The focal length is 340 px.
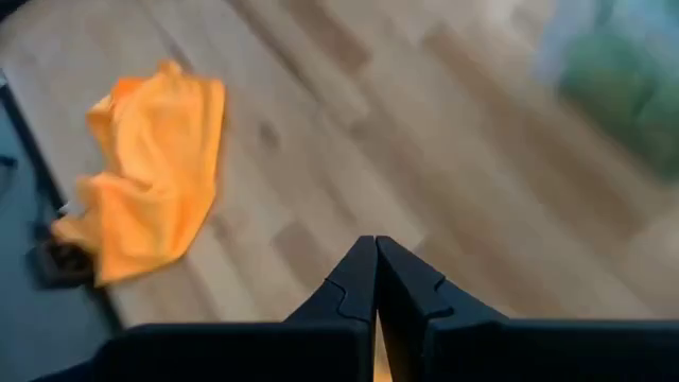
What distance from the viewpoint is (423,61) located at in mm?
384

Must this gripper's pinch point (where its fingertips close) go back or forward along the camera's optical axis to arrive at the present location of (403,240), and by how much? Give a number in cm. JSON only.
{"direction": "forward", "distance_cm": 23.6}

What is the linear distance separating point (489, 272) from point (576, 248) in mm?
81

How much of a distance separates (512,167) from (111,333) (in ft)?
1.52

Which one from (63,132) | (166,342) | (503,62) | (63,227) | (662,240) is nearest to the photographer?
(166,342)

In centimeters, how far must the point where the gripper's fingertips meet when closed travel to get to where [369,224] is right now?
24.6

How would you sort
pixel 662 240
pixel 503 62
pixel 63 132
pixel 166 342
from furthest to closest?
pixel 63 132
pixel 503 62
pixel 662 240
pixel 166 342

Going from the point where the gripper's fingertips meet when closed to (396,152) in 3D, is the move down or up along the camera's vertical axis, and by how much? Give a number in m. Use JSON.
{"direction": "up", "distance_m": 0.061}

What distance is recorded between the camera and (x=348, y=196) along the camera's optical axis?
1.198ft

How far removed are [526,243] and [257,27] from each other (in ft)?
1.31

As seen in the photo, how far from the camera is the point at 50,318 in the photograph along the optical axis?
0.39 metres

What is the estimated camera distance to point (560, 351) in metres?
0.04

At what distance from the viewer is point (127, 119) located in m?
0.41

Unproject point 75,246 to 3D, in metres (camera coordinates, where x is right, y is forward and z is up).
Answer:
(-0.305, 0.387, -0.062)

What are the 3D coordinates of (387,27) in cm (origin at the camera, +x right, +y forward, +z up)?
(5.0, 40.2, 19.3)

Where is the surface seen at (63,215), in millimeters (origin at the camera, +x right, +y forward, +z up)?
(-346, 418, -29)

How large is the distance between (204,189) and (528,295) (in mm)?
348

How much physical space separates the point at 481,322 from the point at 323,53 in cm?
40.2

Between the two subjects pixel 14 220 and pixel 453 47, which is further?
pixel 14 220

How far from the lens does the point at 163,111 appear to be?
41.4 cm

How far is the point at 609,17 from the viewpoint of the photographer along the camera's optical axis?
1.162 feet

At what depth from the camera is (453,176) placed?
35.0 centimetres

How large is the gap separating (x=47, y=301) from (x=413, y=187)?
43.9cm

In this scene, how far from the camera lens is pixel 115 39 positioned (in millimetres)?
475

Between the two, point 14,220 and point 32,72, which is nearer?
point 14,220

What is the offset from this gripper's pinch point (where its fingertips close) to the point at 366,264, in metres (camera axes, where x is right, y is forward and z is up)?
(-0.005, -0.026, 0.001)

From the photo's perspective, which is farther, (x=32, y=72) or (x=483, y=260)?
(x=32, y=72)
